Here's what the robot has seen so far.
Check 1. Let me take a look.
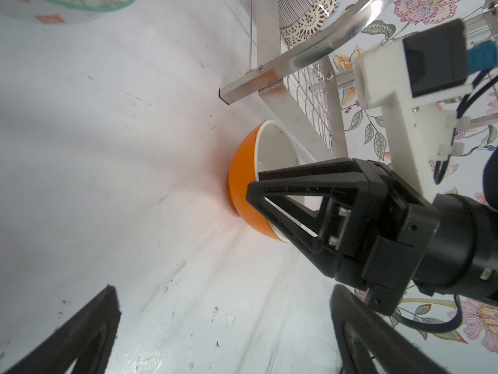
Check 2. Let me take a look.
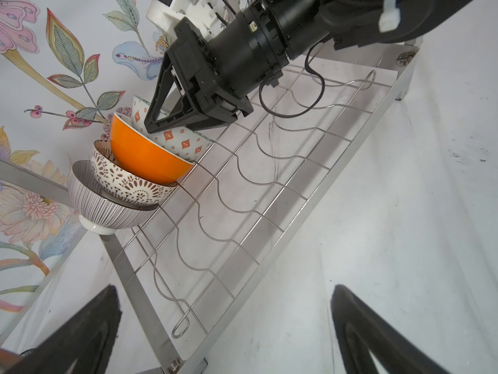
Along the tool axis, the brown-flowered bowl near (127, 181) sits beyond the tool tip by 6.0 in.
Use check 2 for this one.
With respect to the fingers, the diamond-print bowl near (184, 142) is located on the left.
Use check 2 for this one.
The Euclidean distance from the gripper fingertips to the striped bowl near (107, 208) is 7.6 in.
